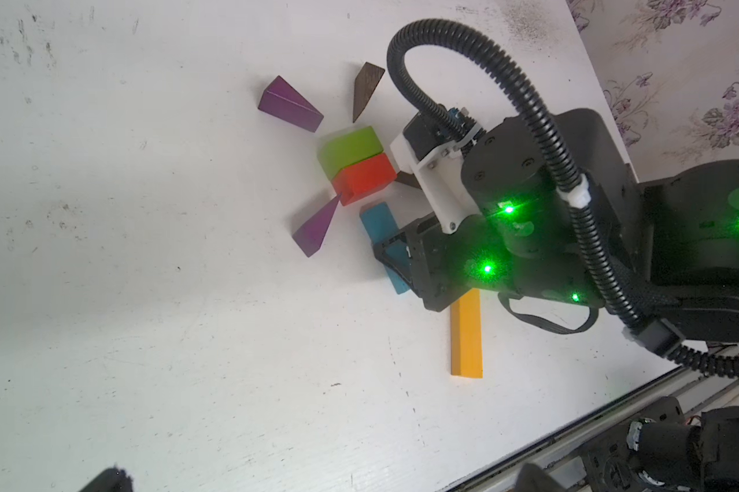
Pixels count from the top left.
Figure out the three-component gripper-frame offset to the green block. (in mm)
Right: 33 mm, up: 9 mm, forward: 347 mm.
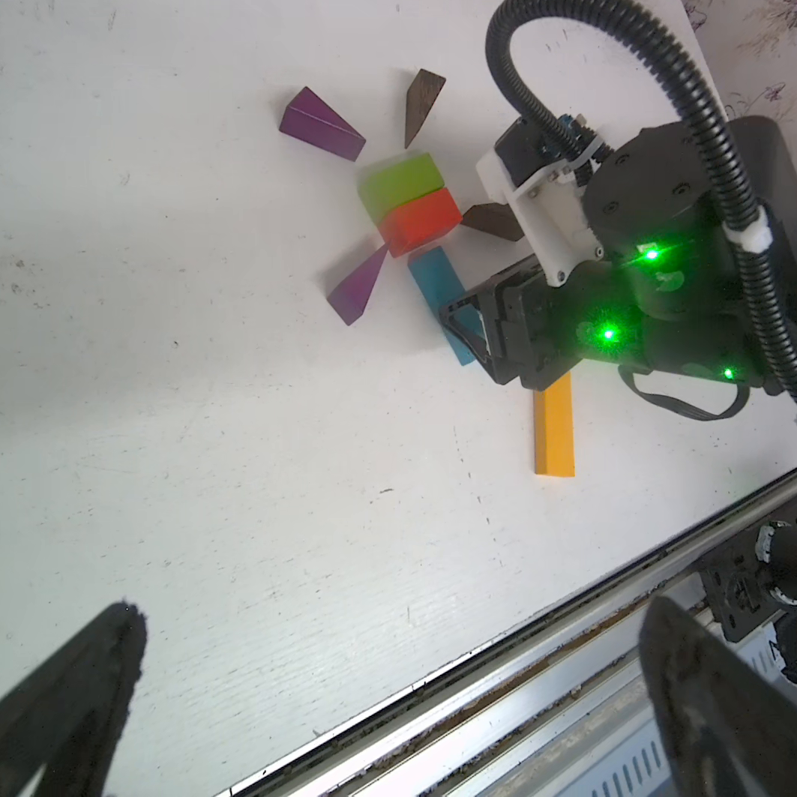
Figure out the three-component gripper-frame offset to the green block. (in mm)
Right: 13 mm, up: 13 mm, forward: 347 mm.
